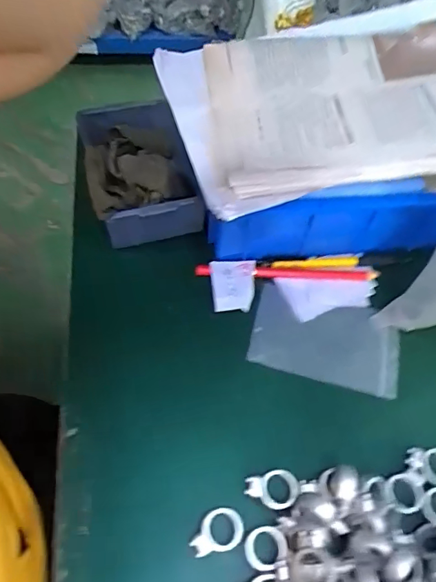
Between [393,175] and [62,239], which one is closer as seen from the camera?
[393,175]

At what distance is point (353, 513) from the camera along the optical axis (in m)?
0.297

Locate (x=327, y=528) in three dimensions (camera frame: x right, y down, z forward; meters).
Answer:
(0.072, 0.155, 0.294)

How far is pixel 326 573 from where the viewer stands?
0.924 feet

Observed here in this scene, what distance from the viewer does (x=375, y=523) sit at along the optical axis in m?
0.294

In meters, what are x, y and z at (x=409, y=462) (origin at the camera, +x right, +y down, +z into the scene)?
(0.143, 0.128, 0.337)

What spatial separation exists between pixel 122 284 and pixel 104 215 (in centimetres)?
7.4

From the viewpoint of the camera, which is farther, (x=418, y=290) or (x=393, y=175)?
(x=418, y=290)

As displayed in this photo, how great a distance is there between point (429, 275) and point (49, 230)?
135.6 centimetres

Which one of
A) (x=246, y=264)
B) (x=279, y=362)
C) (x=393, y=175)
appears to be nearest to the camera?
(x=393, y=175)

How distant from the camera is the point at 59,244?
1480mm

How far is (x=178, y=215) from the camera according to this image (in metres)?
0.408

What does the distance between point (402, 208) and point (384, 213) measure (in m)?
0.014

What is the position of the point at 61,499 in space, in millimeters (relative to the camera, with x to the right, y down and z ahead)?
(-109, 145, 315)

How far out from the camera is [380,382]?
1.210ft

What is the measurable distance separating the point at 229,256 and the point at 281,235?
54mm

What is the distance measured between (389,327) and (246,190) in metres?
0.179

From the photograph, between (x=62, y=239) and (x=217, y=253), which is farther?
(x=62, y=239)

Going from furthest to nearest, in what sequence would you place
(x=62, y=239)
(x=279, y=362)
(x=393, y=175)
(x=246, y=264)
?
(x=62, y=239) → (x=246, y=264) → (x=279, y=362) → (x=393, y=175)

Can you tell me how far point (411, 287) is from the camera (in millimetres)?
399

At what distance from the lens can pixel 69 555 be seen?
29.6cm

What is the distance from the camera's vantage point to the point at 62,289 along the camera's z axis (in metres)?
1.317

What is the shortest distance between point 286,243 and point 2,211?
146.4 centimetres
